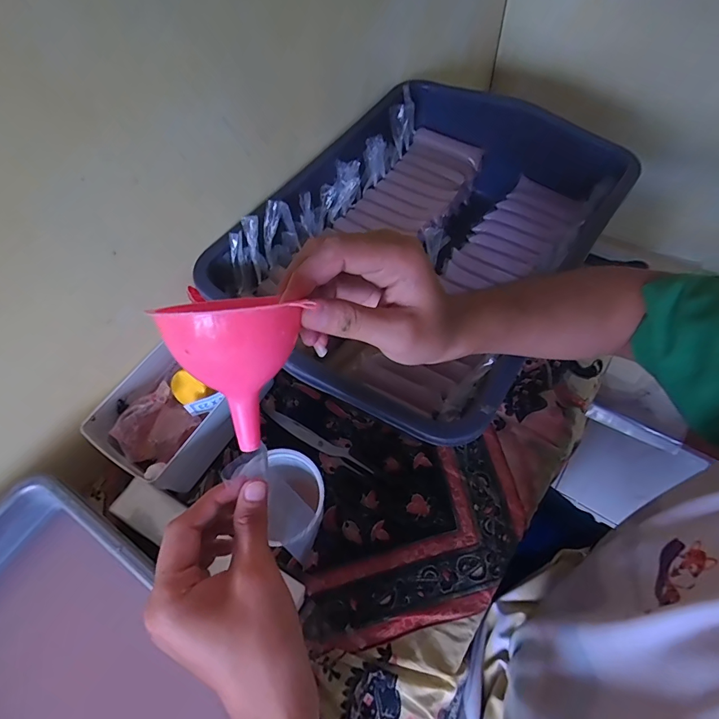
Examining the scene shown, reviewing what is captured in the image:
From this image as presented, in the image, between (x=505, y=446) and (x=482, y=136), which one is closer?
(x=505, y=446)

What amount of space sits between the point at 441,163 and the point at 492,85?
0.49 m

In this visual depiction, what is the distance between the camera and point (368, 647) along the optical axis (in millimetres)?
404

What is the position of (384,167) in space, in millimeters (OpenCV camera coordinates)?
(38, -293, 639)

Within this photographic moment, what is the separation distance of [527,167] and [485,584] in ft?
1.83

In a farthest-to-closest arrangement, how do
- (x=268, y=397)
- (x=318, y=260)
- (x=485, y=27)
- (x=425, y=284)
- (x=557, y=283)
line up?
(x=485, y=27) > (x=268, y=397) > (x=557, y=283) > (x=425, y=284) > (x=318, y=260)

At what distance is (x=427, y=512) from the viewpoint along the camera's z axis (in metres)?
0.47

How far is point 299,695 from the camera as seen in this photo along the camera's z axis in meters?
0.21

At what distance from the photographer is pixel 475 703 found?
440 mm

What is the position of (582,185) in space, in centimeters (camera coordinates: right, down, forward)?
(30.7, -23.9, 57.6)

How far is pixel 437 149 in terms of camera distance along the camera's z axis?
0.66m

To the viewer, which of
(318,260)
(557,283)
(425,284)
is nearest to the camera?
(318,260)

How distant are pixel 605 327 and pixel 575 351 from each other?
0.098ft

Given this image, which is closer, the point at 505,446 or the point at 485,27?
the point at 505,446

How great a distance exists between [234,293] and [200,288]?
0.181 feet

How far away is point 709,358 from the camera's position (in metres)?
0.29

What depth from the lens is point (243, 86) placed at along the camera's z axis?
446 mm

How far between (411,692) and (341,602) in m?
0.10

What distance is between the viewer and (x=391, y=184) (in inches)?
25.05

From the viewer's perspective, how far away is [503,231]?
0.58 meters

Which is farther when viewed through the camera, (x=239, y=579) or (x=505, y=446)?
(x=505, y=446)

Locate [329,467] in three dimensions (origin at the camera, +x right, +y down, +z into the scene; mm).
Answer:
(-35, 128, 498)

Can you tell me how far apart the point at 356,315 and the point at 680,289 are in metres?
0.28
